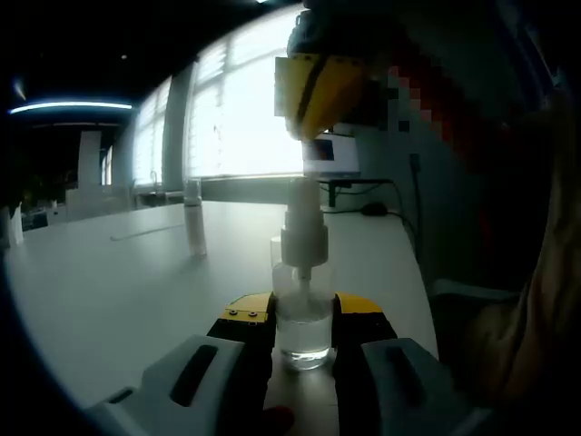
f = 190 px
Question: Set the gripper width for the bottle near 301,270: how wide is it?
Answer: 3.0 cm

